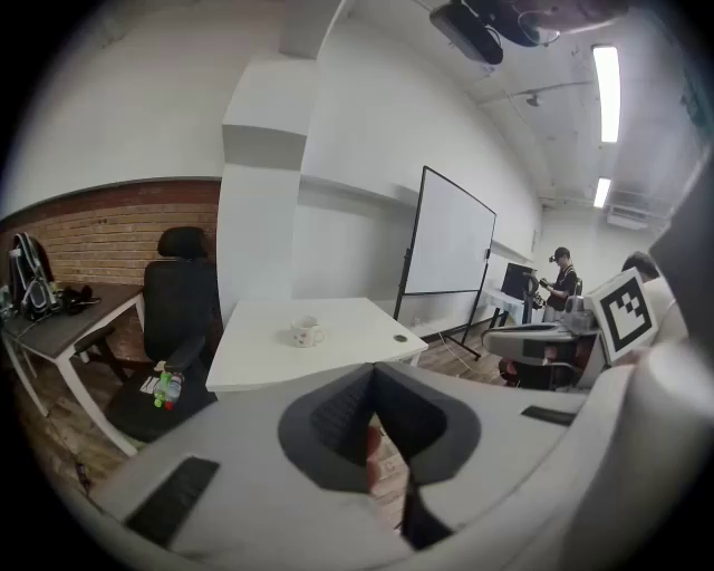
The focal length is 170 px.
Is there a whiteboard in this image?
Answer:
Yes
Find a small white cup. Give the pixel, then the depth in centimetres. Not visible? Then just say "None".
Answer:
(304, 331), 55.0 centimeters
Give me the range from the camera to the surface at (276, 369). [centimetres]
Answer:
Looks like 44.9 centimeters.
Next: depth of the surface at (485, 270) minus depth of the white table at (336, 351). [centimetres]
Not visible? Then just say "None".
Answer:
Looks like 106.7 centimeters.
